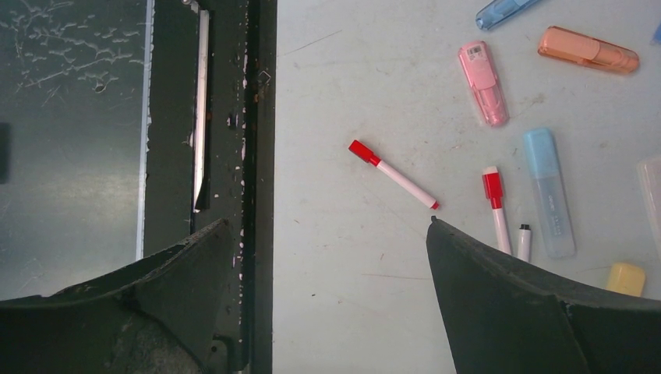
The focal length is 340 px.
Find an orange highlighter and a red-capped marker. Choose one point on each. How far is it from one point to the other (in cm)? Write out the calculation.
Orange highlighter: at (567, 46), depth ~ 30.9 cm
Red-capped marker: at (363, 152), depth ~ 33.7 cm
Gap across the image ~ 21.1 cm
Depth gap = 33.7 - 30.9 = 2.8 cm
Total distance = sqrt(gap across the image**2 + depth gap**2) = sqrt(21.1**2 + 2.8**2) = 21.3 cm
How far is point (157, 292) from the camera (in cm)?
8.3
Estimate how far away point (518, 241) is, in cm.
31.5
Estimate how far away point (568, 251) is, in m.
0.302
